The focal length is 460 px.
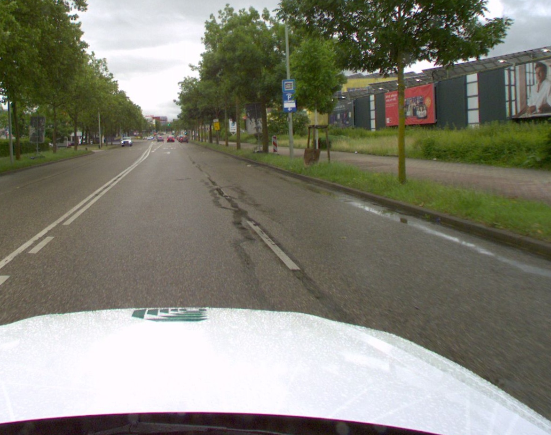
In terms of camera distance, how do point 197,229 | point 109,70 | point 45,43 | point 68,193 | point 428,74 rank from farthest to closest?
point 109,70, point 428,74, point 45,43, point 68,193, point 197,229

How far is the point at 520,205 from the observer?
8.60 meters

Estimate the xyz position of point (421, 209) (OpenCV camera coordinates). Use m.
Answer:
(2.60, -0.23, 9.67)

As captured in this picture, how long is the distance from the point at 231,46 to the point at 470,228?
1904 centimetres

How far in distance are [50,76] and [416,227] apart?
22.0m

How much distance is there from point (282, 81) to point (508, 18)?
1102 centimetres

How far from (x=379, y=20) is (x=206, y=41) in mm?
25813

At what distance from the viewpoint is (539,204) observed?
873 centimetres

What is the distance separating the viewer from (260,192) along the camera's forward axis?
12.4m

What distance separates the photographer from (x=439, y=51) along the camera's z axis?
1213 centimetres

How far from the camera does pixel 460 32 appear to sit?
41.8 ft

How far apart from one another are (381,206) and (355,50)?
4740 mm

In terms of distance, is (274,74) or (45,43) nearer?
(45,43)

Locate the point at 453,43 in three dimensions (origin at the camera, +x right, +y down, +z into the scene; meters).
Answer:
(4.44, -4.47, 12.64)

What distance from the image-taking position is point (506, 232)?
24.6ft

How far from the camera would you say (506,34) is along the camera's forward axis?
12.5 meters

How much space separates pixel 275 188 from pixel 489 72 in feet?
89.4

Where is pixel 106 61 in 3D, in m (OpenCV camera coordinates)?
(-19.38, -17.48, 48.02)

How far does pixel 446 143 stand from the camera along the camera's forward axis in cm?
2118

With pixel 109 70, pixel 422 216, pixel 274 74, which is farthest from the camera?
pixel 109 70

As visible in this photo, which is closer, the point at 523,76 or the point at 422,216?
the point at 422,216

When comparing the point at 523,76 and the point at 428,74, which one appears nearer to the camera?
the point at 523,76

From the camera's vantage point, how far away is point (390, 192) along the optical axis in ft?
36.9
